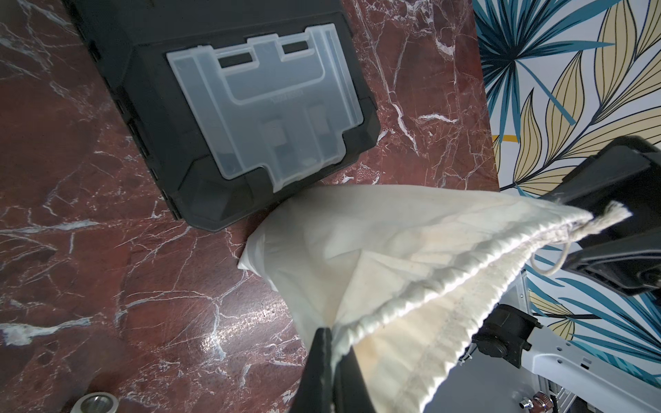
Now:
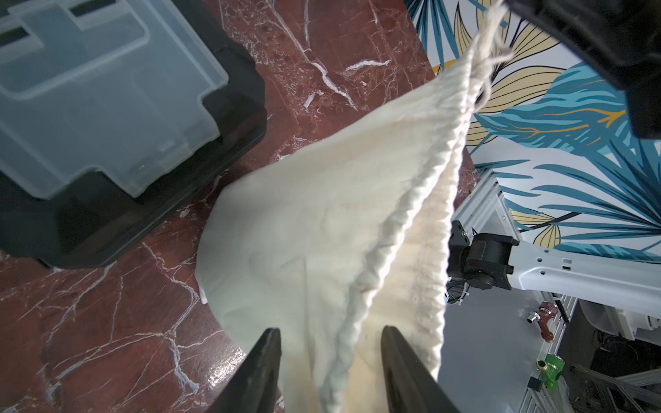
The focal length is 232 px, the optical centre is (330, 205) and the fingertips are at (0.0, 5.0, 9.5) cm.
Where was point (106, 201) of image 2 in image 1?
[263, 191]
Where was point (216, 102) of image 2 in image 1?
[351, 137]
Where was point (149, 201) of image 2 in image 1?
[275, 195]
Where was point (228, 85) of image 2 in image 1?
[361, 126]
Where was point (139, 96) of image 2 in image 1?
[305, 120]
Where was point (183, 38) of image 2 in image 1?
[343, 84]
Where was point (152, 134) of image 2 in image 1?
[305, 151]
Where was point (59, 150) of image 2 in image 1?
[248, 147]
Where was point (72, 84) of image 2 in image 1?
[269, 101]
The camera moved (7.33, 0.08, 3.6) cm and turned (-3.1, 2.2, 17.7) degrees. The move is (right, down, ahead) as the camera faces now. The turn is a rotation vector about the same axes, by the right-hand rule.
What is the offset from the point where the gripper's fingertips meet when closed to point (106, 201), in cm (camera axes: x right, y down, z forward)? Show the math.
Same point in image 1: (263, 191)
Lens distortion: small
With the camera's turn undone = (263, 191) rotated by (3.1, -2.2, -17.7) degrees = (250, 201)
Shift in x = 250 - 106 = 144 px
Pixels from centre = 250 - 330 = -80 px
Depth = (focal length * move right - pixels from centre * move ahead) / shift = (232 * 7.33 - (-80) * 3.6) / 144 = (1700.56 - (-288)) / 144 = 1988.56 / 144 = 13.8 cm
Right of the camera = (x - centre x) * depth / focal length = (106 - 330) * 13.8 / 232 = -13.3 cm
Down from the camera = (y - centre y) * depth / focal length = (201 - 205) * 13.8 / 232 = -0.2 cm
Offset = (right, down, depth) - fingertips = (-13.3, -0.2, 13.8) - (0.0, 5.0, 9.5) = (-13.3, -5.2, 4.3) cm
Between the fingers? no
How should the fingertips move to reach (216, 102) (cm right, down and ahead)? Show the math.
Same point in image 1: (351, 137)
Lens distortion: small
With the camera's turn undone = (351, 137) rotated by (3.1, -2.2, -17.7) degrees = (319, 122)
Shift in x = 319 - 216 = 103 px
Pixels from centre = 319 - 330 = -11 px
Depth = (focal length * move right - pixels from centre * move ahead) / shift = (232 * 7.33 - (-11) * 3.6) / 103 = (1700.56 - (-39.6)) / 103 = 1740.16 / 103 = 16.9 cm
Right of the camera: about -8.4 cm
Down from the camera: about -7.1 cm
Offset = (right, down, depth) - fingertips = (-8.4, -7.1, 16.9) - (0.0, 5.0, 9.5) = (-8.4, -12.1, 7.4) cm
Between the fingers? no
